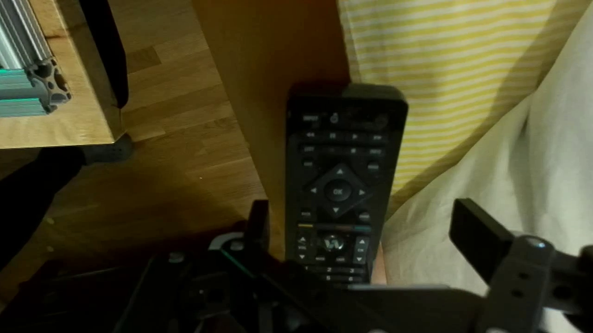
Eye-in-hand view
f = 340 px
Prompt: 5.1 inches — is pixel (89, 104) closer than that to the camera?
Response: no

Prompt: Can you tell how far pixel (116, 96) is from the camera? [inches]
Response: about 13.5 inches

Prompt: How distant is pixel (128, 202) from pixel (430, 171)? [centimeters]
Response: about 145.7 centimeters

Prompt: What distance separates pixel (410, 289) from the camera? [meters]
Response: about 0.097 meters

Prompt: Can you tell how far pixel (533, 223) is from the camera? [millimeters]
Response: about 228 millimeters

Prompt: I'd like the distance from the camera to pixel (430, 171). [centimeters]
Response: about 32.0 centimeters

